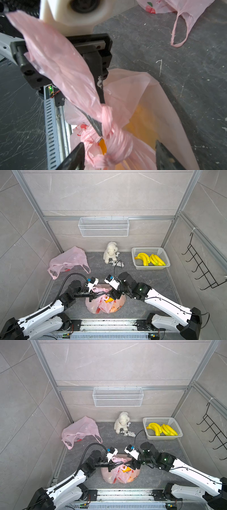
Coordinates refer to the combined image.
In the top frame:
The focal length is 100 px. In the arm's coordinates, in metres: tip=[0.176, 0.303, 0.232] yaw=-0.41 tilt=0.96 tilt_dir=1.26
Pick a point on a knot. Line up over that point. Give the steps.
Knot: pixel (118, 147)
Where the gripper would land: (122, 146)
Gap right in the image: about -0.004 m
Gap up in the image: about -0.001 m
Image right, in the arm's axes = (cos(yaw), sin(yaw)) = (cos(-0.41), sin(-0.41)) = (0.917, -0.399)
Image up, in the arm's axes = (-sin(yaw), cos(yaw)) = (0.399, 0.917)
Move = gap right * image right + gap up * image up = -0.004 * (0.917, -0.399) + (-0.001) * (0.399, 0.917) = (-0.004, 0.001) m
Goal = tip + move = (0.176, 0.303) + (-0.004, 0.001) = (0.172, 0.304) m
Distance to move = sqrt((-0.004)^2 + 0.001^2) = 0.004 m
Lined up already (within 0.02 m)? 0.004 < 0.02, so yes
